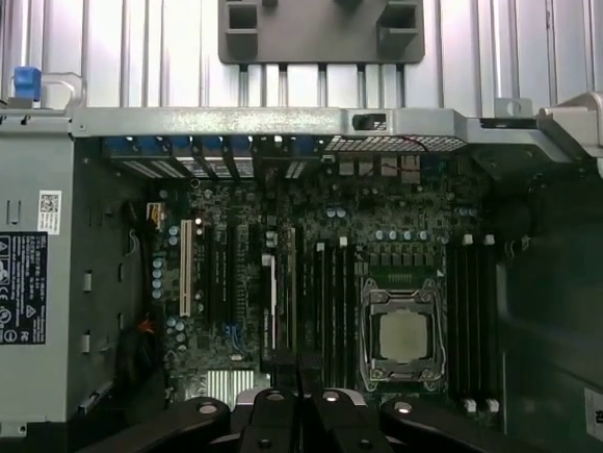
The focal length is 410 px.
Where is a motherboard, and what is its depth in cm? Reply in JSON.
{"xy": [326, 262], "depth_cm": 38.1}
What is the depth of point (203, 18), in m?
0.42
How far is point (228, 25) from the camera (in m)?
0.37
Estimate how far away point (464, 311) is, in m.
0.38
